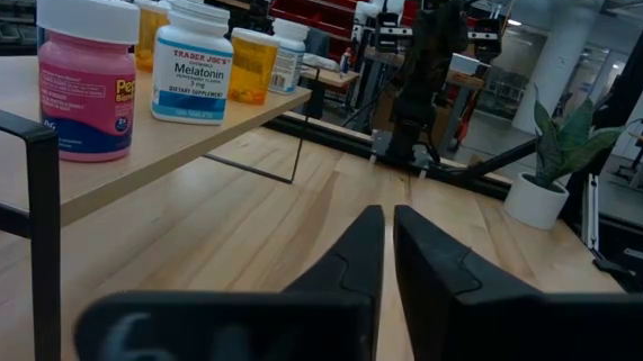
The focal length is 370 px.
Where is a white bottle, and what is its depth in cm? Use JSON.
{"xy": [194, 51], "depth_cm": 24.0}
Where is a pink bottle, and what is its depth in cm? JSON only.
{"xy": [89, 21], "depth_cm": 16.0}
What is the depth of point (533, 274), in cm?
50.0
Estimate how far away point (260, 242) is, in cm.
39.8
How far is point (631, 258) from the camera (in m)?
0.749
